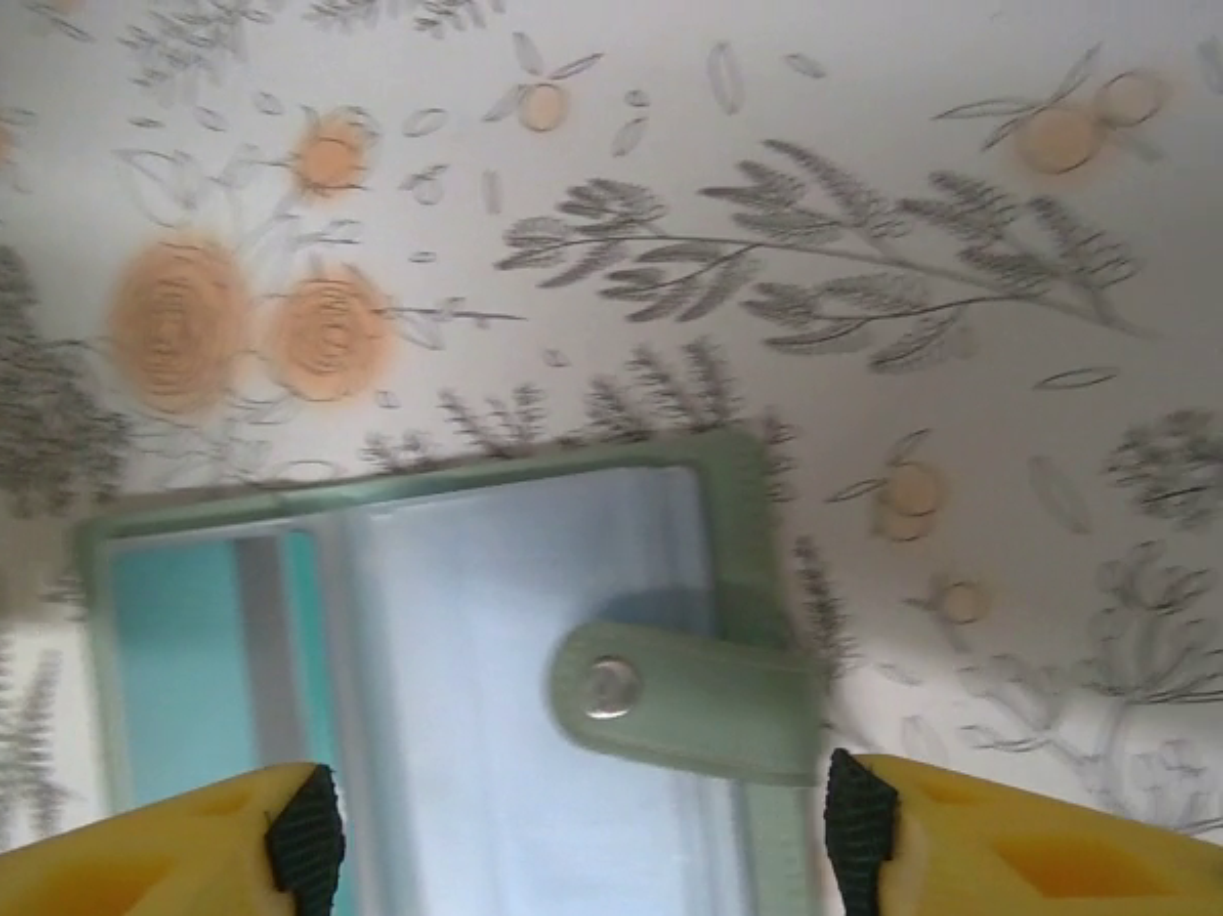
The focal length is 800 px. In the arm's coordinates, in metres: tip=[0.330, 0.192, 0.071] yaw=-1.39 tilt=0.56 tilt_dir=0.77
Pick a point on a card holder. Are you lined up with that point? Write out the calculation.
Card holder: at (509, 617)
Going straight down, the gripper lands at: (681, 688)
Gap right in the picture ≈ -0.034 m
Gap up in the picture ≈ 0.012 m
Picture right, in the arm's axes = (cos(yaw), sin(yaw)) = (cos(-1.39), sin(-1.39)) = (0.180, -0.984)
Picture up, in the arm's axes = (-sin(yaw), cos(yaw)) = (0.984, 0.180)
Move = gap right * picture right + gap up * picture up = -0.034 * (0.180, -0.984) + 0.012 * (0.984, 0.180) = (0.006, 0.036) m
Goal = tip + move = (0.330, 0.192) + (0.006, 0.036) = (0.336, 0.228) m
Distance to move = sqrt(0.006^2 + 0.036^2) = 0.036 m
Lined up (within 0.02 m)? 0.036 >= 0.02, so no
